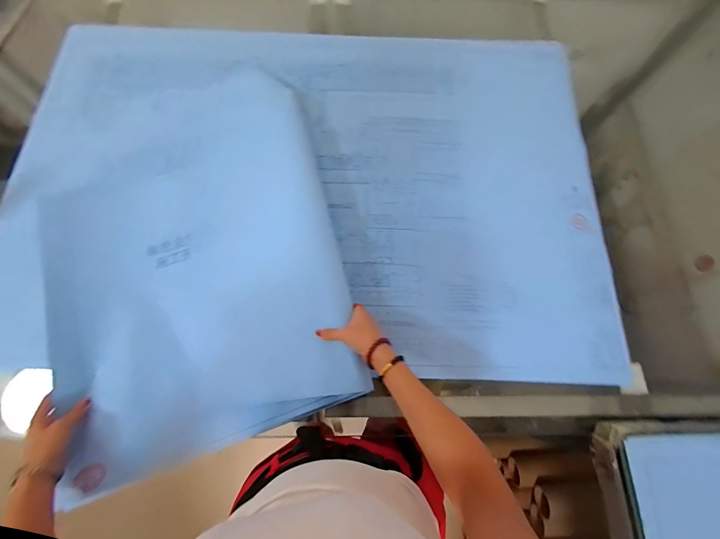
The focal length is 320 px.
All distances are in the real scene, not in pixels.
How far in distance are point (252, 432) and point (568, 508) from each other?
95.8cm

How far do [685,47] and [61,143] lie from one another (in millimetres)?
2222

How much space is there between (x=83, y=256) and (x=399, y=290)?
686 millimetres

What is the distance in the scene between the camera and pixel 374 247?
719 millimetres

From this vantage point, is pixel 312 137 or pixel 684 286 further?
pixel 684 286

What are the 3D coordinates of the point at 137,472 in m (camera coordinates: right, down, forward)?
(-0.376, 0.343, 0.548)

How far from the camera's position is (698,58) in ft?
4.219

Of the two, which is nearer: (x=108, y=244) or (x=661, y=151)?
(x=108, y=244)

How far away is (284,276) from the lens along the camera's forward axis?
686 millimetres

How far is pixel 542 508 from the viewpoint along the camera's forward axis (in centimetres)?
96.7

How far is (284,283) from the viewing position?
2.245ft

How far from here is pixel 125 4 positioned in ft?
3.387

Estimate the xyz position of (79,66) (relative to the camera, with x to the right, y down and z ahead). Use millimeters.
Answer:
(-788, -572, 910)

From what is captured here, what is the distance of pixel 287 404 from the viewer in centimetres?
60.7

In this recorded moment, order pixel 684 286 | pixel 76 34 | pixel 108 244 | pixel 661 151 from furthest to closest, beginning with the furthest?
pixel 661 151
pixel 684 286
pixel 76 34
pixel 108 244

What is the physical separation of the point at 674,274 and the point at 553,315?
1.200 metres

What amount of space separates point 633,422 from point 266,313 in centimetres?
72.0

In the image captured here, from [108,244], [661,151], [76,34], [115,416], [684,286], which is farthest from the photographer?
[661,151]

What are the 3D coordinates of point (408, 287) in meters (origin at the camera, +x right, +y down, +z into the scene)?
(0.105, 0.040, 0.703)

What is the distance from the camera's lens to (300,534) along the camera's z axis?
0.291m

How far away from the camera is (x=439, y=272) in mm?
716

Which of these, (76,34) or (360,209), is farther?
(76,34)

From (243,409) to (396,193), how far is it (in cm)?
56.3
